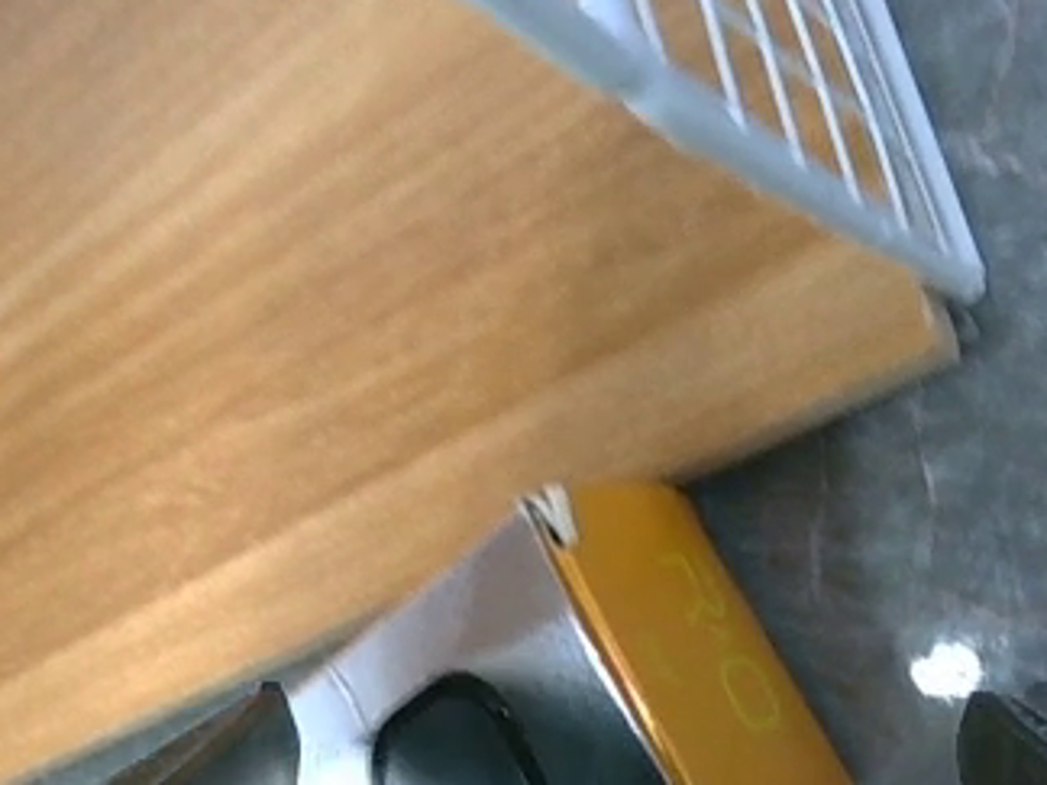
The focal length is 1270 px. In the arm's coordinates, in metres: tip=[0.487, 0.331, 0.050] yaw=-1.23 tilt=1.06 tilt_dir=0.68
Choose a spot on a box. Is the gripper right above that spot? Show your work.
Box: at (567, 731)
Going straight down, the gripper lands at: (627, 732)
Error right in the image ~ 0.000 m
Error up in the image ~ 0.001 m
Image right, in the arm's axes = (cos(yaw), sin(yaw)) = (cos(-1.23), sin(-1.23)) = (0.334, -0.942)
Image up, in the arm's axes = (-sin(yaw), cos(yaw)) = (0.942, 0.334)
Move = error right * image right + error up * image up = 0.000 * (0.334, -0.942) + 0.001 * (0.942, 0.334) = (0.001, 0.000) m
Goal = tip + move = (0.487, 0.331) + (0.001, 0.000) = (0.488, 0.331) m
Distance to move = sqrt(0.001**2 + 0.000**2) = 0.001 m
Lined up (within 0.02 m)? 0.001 < 0.02, so yes
